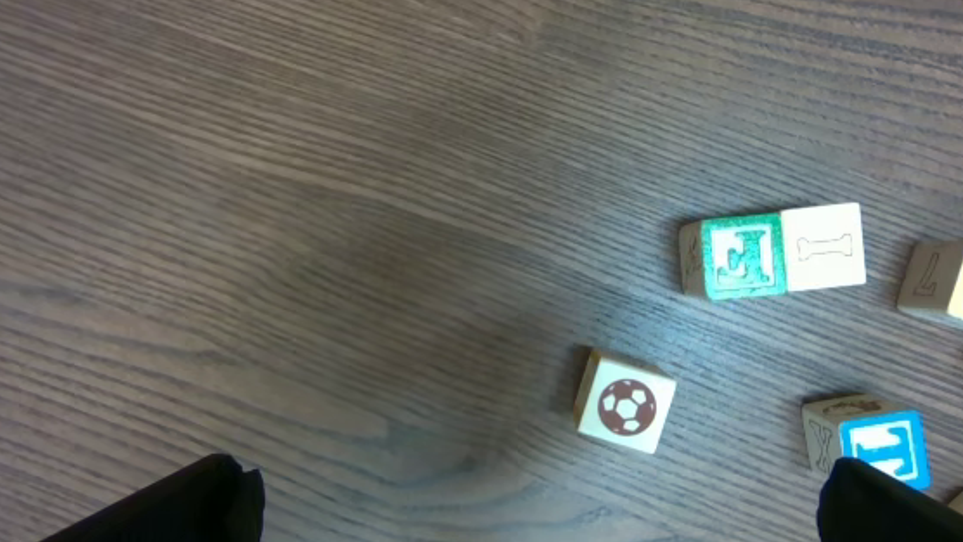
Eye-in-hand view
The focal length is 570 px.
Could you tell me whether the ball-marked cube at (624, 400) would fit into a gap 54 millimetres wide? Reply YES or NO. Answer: YES
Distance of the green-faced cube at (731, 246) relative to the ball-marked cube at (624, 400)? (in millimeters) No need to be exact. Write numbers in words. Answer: Seventy millimetres
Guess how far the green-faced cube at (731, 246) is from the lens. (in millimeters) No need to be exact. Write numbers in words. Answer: Two hundred nine millimetres
